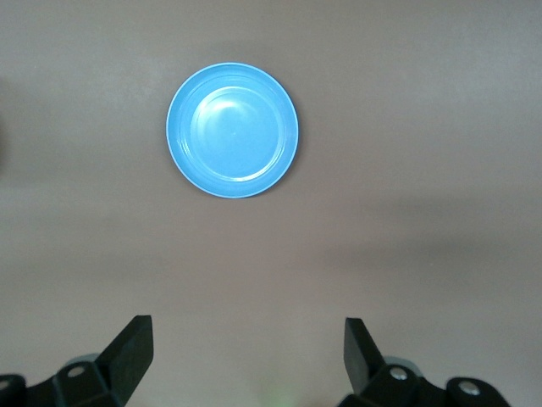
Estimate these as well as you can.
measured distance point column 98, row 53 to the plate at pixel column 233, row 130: 23.5cm
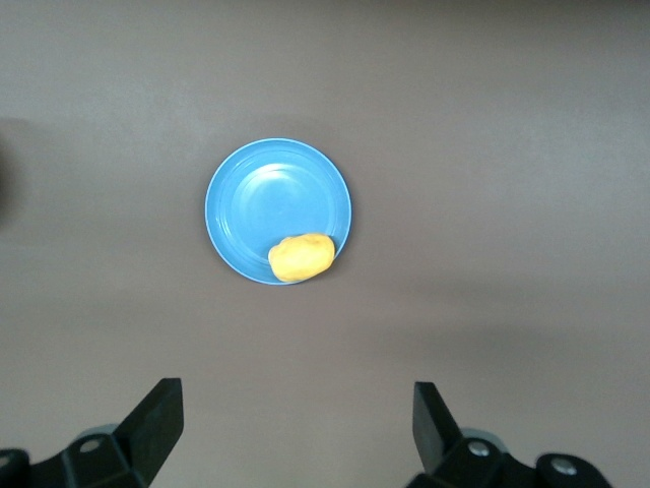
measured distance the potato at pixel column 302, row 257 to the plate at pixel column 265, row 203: 10.1cm
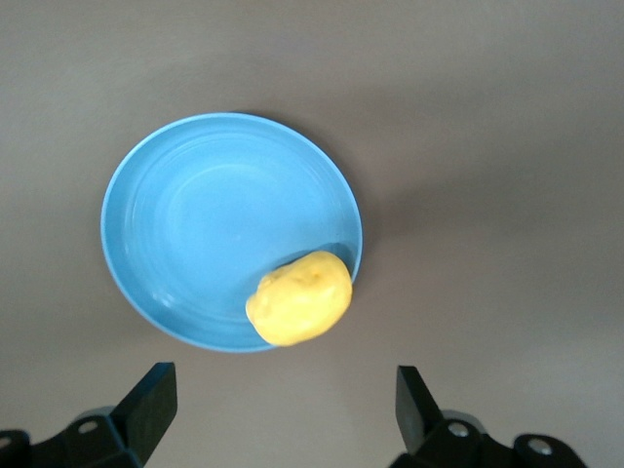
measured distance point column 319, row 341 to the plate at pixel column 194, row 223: 15.9cm
